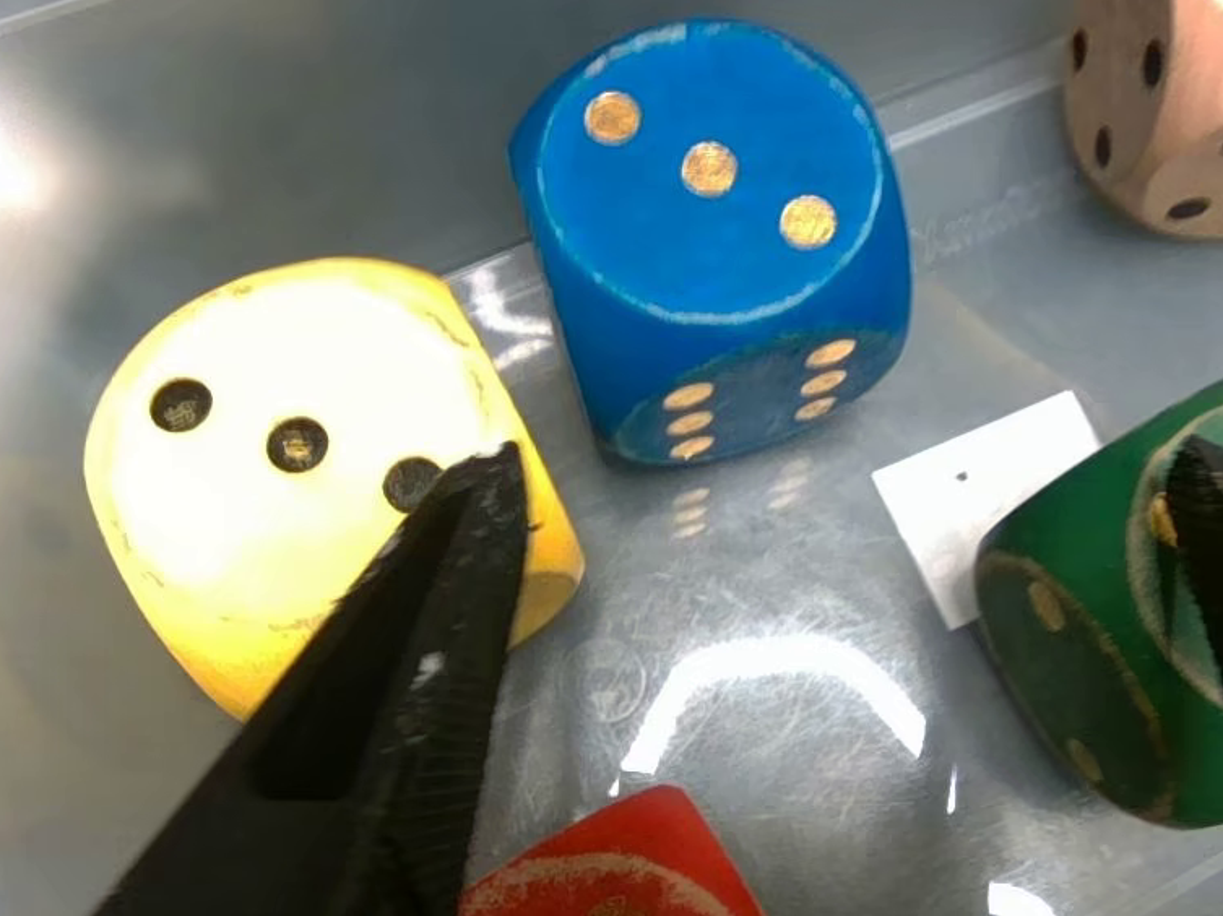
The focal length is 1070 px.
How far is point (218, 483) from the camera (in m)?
0.13
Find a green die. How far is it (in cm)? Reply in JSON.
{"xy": [1090, 617], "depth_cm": 13.9}
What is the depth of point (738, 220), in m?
0.14
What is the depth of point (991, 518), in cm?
19.4
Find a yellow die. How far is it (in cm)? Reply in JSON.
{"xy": [296, 403], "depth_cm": 13.9}
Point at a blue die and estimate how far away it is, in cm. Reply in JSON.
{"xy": [700, 163], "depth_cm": 14.5}
